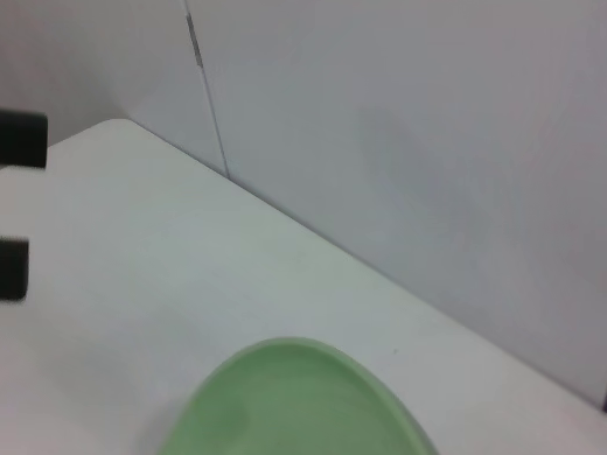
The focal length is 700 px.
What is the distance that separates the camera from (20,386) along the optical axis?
0.50m

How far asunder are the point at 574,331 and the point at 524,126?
5.20 inches

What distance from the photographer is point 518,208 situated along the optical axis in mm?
397

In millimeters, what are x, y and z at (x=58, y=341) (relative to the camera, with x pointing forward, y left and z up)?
(536, 186, -87)

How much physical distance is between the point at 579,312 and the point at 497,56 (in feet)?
0.50

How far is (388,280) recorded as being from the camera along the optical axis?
0.54 m

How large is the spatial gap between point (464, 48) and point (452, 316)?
0.21 metres

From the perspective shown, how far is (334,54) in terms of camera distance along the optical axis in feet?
1.47

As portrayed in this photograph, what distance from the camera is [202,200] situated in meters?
0.66

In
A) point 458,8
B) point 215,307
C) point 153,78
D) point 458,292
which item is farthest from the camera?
point 153,78

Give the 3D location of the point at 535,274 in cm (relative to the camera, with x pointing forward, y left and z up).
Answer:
(41.6, -13.4, -2.8)

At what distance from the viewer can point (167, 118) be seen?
712 millimetres

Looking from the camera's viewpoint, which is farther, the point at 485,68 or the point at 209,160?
the point at 209,160

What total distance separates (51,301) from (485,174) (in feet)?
1.19

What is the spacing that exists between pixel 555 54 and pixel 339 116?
0.584 ft

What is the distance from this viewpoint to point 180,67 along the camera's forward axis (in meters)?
0.63

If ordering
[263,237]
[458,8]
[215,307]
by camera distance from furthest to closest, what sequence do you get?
1. [263,237]
2. [215,307]
3. [458,8]

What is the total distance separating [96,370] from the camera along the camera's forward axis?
507 mm

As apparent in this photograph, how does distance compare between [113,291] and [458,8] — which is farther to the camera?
[113,291]

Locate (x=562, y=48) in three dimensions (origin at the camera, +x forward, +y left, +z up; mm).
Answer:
(324, -116, 80)

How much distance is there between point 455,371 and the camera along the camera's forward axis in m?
0.47

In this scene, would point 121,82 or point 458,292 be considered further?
point 121,82

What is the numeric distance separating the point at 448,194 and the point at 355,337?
0.427 ft
